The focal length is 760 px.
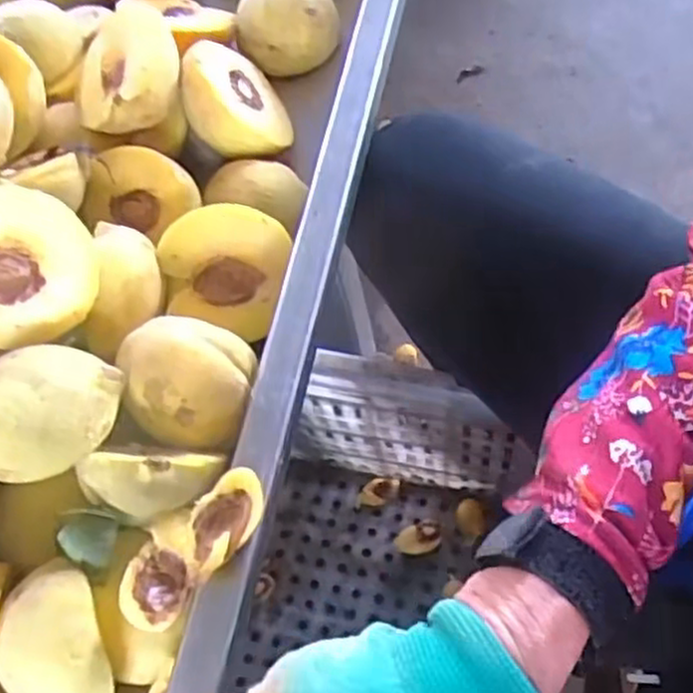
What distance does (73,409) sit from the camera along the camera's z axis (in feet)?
1.11

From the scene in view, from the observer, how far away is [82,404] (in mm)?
342

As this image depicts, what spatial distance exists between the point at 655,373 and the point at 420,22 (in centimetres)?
75.0

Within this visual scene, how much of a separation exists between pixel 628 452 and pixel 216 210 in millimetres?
249

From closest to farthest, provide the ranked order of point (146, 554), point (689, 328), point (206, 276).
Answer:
1. point (689, 328)
2. point (146, 554)
3. point (206, 276)

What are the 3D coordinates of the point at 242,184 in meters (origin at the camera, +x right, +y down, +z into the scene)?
(-0.057, -0.091, 0.436)

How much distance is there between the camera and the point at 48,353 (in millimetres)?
348

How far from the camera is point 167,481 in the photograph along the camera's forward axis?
1.109ft

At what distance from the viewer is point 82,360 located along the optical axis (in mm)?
354

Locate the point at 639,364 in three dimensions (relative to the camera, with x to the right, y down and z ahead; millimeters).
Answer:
(115, 7, 287)

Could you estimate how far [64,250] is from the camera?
1.179 feet

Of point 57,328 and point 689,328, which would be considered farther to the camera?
point 57,328

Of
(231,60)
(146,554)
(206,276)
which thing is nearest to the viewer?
(146,554)

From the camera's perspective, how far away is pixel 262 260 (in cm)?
41.2

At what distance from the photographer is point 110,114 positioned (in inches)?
17.47

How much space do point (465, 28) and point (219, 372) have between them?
0.75 m

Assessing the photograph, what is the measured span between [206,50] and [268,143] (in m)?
0.06

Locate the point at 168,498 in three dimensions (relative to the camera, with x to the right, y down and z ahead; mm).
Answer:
(-77, 67, 342)

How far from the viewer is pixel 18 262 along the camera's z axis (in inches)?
13.87

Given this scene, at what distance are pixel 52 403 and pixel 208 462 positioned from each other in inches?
2.71

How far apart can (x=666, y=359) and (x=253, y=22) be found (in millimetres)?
356

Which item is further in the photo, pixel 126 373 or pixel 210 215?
pixel 210 215

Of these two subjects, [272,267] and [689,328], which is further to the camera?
[272,267]
